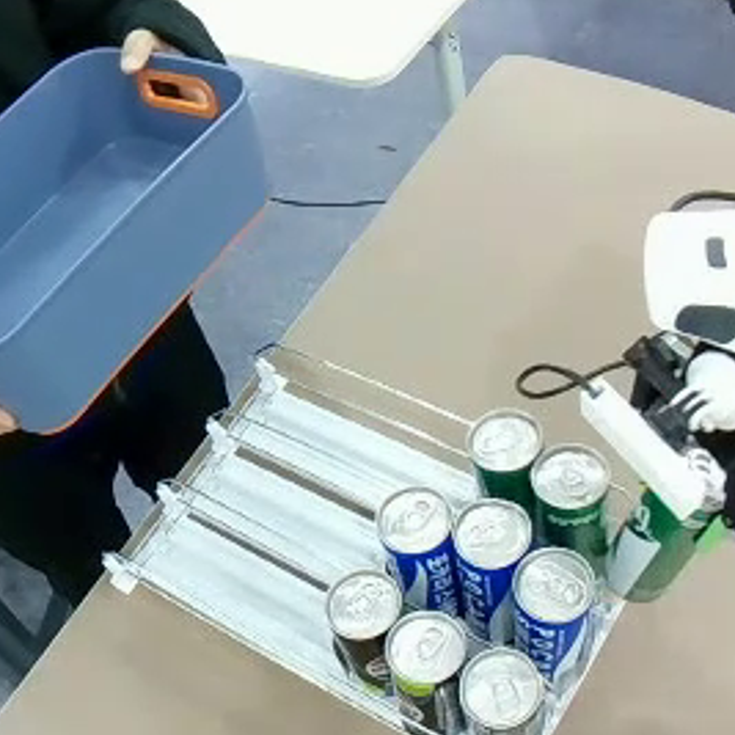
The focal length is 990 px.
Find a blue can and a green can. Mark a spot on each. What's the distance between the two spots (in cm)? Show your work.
Blue can: at (554, 582), depth ≈ 59.2 cm
Green can: at (505, 439), depth ≈ 64.8 cm
Difference across the image ≈ 9.3 cm
Depth difference = 64.8 − 59.2 = 5.6 cm
Straight-line distance = √(difference across the image² + depth difference²) = √(9.3² + 5.6²) = 10.9 cm
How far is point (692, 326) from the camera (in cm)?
41.7
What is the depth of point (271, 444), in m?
0.867
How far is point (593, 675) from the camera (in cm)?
69.5
